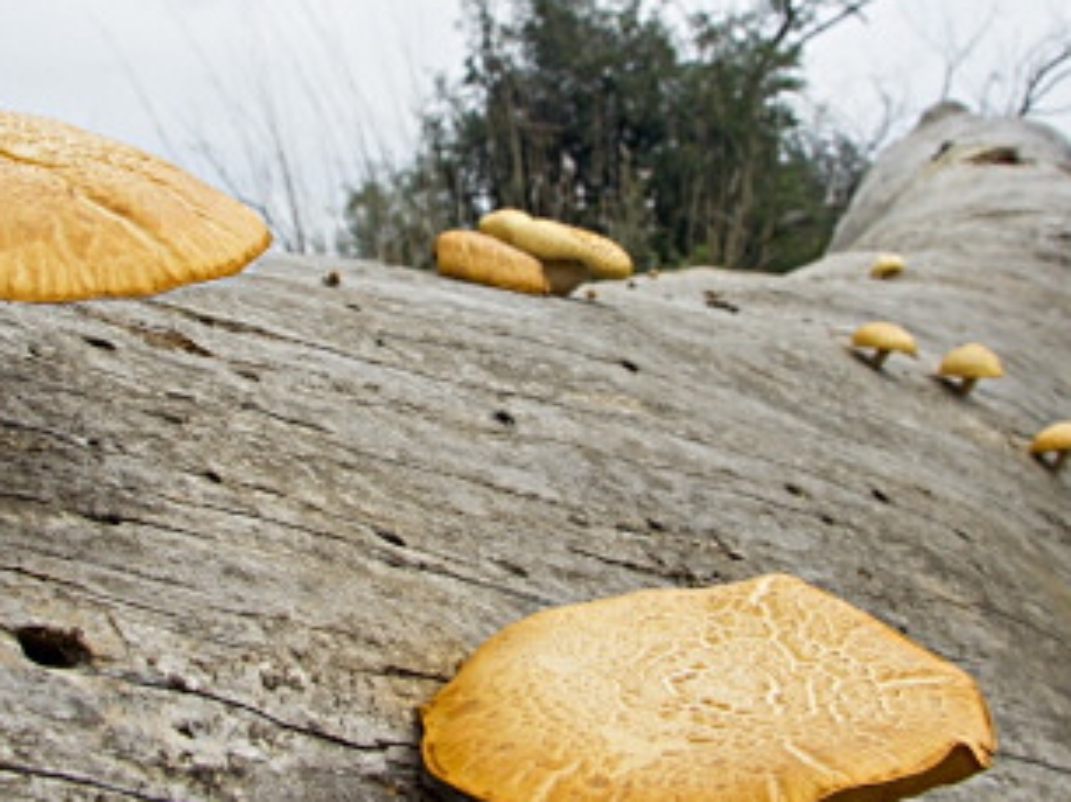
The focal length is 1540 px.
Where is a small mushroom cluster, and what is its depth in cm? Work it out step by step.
Pixel: (530, 253)
Edges: (432, 250), (631, 260)
Apparent span = √((631 − 432)² + (260 − 250)²) = 199 px
Physical span ≈ 5.1 cm
Distance = focal length × physical span ÷ apparent span = 1540 × 5.1 ÷ 199 = 39.5 cm
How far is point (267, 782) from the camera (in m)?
0.19
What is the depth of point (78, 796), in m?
0.17
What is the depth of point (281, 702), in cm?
20.3
